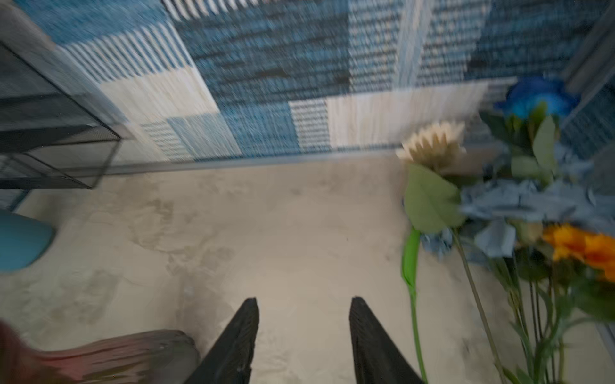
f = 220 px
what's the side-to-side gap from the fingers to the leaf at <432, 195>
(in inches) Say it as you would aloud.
right by seven inches
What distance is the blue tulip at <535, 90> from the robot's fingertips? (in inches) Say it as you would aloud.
fourteen inches
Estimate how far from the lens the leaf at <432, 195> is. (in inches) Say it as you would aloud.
eleven inches
